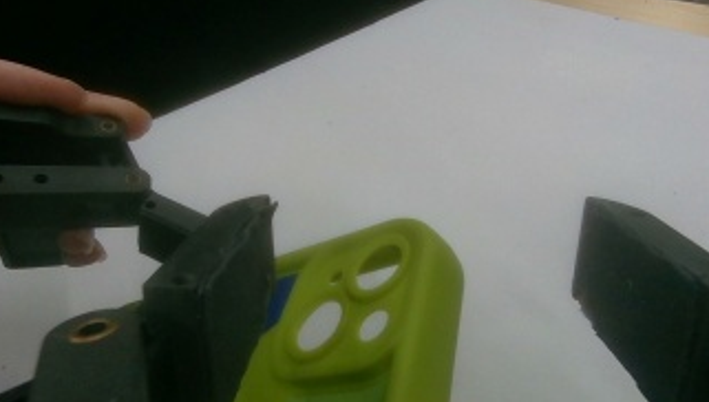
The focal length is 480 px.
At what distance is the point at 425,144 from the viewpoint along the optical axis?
12.07 inches

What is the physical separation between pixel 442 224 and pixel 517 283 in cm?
5.3

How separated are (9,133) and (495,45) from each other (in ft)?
1.15

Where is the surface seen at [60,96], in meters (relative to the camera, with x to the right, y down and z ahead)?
(-0.087, -0.031, 0.146)

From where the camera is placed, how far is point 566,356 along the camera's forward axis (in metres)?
0.18

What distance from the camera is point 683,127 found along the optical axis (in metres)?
0.26

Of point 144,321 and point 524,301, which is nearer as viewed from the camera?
point 144,321

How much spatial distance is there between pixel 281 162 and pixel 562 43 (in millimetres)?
239

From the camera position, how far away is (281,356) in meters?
0.11

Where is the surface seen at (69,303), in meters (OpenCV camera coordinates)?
(-0.158, 0.057, 0.274)

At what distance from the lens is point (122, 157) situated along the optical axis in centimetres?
15.5

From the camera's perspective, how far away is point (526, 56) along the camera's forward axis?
36.6 centimetres

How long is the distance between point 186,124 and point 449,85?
0.22m

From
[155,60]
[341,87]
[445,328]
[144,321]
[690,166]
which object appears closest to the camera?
[144,321]

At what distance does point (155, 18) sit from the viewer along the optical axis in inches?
29.22

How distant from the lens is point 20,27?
2.065 ft

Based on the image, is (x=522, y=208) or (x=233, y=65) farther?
(x=233, y=65)

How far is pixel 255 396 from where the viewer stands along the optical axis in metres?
0.10

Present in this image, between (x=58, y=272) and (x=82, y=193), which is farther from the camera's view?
(x=58, y=272)

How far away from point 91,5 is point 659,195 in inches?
28.83

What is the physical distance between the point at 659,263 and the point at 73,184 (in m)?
0.14

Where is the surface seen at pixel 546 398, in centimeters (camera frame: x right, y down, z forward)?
(6.9, 7.1, 16.9)

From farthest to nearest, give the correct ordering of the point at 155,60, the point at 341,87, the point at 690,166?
the point at 155,60 → the point at 341,87 → the point at 690,166
